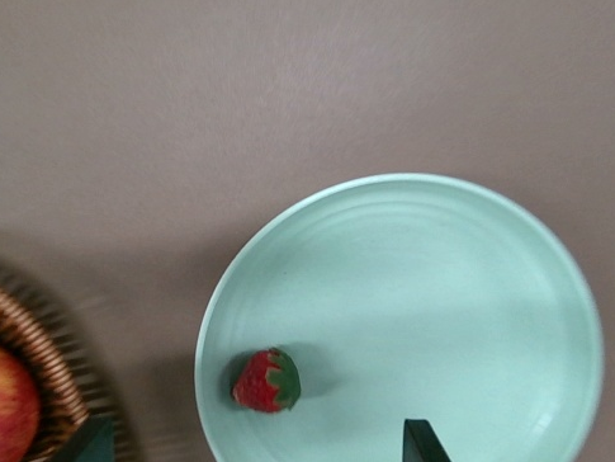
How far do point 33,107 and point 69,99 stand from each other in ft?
0.06

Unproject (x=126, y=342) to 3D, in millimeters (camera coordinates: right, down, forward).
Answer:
(-97, 59, 257)

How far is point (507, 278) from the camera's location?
0.25 m

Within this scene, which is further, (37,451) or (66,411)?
(37,451)

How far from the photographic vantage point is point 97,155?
0.24m

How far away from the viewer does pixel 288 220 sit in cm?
23.2

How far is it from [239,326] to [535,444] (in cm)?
16.7

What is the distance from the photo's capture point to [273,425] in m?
0.26

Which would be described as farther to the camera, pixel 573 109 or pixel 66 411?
pixel 573 109

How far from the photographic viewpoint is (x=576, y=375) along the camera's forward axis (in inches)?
9.81

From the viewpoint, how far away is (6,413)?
0.20 m

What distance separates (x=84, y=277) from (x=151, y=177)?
0.06 metres

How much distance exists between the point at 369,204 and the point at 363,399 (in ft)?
0.34

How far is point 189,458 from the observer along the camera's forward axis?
0.27 meters

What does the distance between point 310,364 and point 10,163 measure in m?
0.18

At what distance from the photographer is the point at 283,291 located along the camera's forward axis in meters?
0.25

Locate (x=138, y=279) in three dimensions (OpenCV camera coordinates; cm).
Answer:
(-8.8, 2.6, 25.3)

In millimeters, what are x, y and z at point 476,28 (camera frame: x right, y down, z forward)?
(82, -98, 244)

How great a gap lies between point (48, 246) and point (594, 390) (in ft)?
0.93

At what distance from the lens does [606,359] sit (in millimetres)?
269

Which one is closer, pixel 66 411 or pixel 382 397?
pixel 66 411
